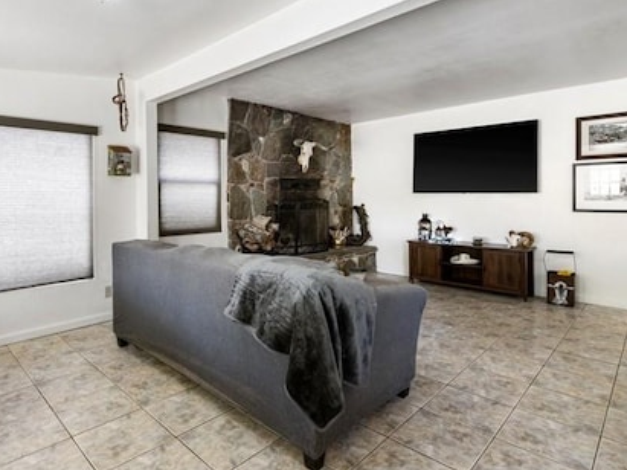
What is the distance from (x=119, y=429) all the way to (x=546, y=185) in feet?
16.5

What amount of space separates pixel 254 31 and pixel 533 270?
14.1 feet

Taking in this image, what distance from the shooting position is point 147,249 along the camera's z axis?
282 centimetres

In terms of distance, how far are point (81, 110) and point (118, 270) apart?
1648 millimetres

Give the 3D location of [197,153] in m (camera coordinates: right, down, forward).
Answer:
(-1.39, -0.97, 4.45)

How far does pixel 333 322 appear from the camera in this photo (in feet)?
5.88

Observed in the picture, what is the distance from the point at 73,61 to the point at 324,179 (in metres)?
3.80

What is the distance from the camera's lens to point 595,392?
2.77m

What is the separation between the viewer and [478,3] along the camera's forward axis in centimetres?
245

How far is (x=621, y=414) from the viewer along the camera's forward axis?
254cm

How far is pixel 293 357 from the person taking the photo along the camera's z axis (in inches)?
70.1

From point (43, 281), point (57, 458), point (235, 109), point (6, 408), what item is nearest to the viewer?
point (57, 458)

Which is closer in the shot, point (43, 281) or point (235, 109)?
point (43, 281)

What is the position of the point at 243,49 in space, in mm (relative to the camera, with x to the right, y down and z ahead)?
(-515, -1340, 2681)

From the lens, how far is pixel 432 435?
2.26 meters

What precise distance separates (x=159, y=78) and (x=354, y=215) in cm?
395

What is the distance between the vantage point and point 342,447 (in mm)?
2122

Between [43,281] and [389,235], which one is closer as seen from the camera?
[43,281]

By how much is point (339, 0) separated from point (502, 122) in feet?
12.2

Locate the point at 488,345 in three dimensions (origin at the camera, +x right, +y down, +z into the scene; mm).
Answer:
(1420, 890, 3517)

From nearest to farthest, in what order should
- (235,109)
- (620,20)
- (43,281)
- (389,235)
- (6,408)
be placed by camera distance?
(6,408), (620,20), (43,281), (235,109), (389,235)

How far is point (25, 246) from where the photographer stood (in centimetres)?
328

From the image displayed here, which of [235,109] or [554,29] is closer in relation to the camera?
[554,29]
